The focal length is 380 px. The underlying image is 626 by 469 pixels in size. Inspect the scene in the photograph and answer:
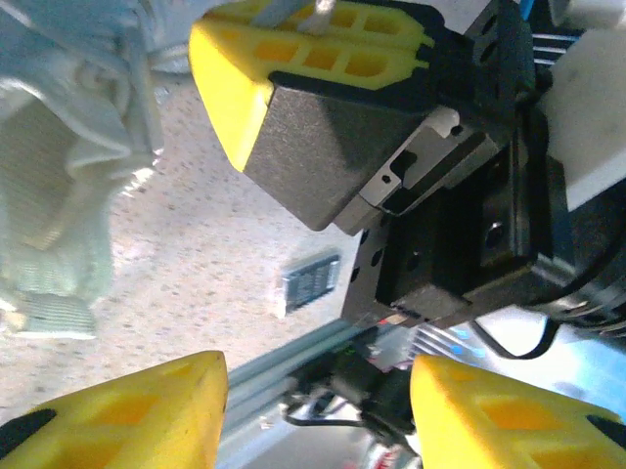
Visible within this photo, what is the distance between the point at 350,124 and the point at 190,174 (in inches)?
7.36

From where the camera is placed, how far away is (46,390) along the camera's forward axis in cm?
23.6

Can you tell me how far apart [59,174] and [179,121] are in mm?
76

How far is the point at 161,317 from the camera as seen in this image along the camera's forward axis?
0.282 metres

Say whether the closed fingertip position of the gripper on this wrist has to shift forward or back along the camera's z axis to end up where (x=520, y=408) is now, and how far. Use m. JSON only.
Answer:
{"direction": "back", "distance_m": 0.024}

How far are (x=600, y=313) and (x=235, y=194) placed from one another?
0.766ft

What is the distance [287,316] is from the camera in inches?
16.14

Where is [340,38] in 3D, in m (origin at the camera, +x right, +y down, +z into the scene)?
(0.007, -0.052, 0.100)

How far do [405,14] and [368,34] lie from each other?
0.016 m

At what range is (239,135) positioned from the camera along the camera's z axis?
105mm

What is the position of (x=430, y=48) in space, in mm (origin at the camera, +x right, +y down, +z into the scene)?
(31, -49, 100)

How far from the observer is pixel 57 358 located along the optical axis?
0.233 meters

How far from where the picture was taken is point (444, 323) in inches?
4.09

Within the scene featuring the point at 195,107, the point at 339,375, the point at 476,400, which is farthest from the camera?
the point at 339,375

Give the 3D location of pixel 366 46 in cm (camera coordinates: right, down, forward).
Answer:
(1.4, -4.9, 9.8)

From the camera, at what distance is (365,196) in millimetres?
117

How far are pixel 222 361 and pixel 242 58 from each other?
74mm

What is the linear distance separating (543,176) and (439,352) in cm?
76.2

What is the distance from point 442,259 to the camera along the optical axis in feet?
0.305

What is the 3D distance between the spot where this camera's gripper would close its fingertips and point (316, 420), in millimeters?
489

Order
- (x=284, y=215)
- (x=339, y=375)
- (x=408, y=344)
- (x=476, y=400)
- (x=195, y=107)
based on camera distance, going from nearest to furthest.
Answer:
(x=476, y=400) → (x=195, y=107) → (x=284, y=215) → (x=339, y=375) → (x=408, y=344)

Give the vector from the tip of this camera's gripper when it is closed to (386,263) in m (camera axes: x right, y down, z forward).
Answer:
(0.020, -0.026, 0.019)

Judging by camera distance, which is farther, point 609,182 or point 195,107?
point 195,107

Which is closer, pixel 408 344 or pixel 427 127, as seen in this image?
pixel 427 127

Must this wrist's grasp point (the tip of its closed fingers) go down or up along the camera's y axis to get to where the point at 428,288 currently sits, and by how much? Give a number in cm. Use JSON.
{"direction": "up", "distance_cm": 2.1}

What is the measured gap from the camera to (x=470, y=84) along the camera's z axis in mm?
92

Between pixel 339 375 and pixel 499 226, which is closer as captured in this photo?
pixel 499 226
